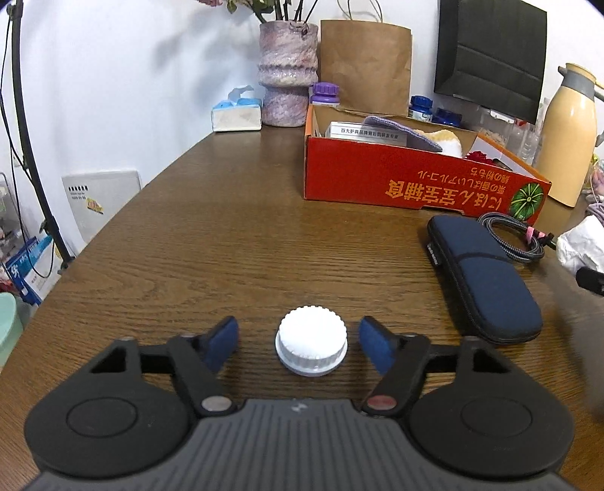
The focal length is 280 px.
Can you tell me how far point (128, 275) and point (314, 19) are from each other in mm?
661

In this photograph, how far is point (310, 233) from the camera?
0.25 meters

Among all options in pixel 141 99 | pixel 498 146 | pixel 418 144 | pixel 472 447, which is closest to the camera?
pixel 472 447

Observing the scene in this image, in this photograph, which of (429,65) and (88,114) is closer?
(429,65)

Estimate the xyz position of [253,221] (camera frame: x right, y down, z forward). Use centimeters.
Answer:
(-4.4, -2.9, 26.2)

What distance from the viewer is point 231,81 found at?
608 mm

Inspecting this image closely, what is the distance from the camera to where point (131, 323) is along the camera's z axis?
6.34 inches

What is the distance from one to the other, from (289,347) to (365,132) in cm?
27.2

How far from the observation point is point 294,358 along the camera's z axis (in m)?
0.14

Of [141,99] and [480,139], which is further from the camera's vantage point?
[141,99]

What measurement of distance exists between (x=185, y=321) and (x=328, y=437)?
0.14 metres

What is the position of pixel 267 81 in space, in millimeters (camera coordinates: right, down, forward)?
(-66, -350, 498)

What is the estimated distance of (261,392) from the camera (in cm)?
13.4

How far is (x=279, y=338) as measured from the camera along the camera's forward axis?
0.489ft

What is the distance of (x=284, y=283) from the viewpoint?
20.0 centimetres

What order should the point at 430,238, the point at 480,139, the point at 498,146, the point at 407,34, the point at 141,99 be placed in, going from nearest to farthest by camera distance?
the point at 430,238 → the point at 498,146 → the point at 480,139 → the point at 407,34 → the point at 141,99

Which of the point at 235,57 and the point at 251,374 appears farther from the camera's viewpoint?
the point at 235,57

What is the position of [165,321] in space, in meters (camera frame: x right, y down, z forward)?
(-0.089, 0.045, 0.166)

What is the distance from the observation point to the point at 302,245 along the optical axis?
23.5cm

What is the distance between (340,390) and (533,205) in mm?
342

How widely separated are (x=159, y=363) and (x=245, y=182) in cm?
27.8

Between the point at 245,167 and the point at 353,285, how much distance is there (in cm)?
25.2

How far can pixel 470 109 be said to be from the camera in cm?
52.8
